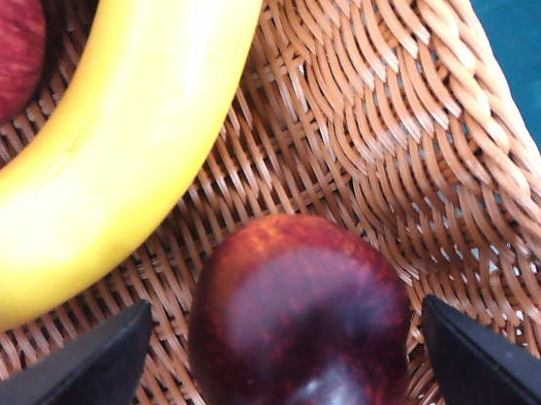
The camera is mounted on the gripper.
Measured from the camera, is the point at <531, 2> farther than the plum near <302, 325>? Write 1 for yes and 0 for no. 1
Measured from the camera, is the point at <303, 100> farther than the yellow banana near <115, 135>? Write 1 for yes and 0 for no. 1
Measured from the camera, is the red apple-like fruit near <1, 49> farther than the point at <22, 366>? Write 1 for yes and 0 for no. 0
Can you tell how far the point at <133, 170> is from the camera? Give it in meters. 0.115 m
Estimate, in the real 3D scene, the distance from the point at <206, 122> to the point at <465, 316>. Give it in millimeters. 81 mm
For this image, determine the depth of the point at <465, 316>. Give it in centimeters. 10.4 cm
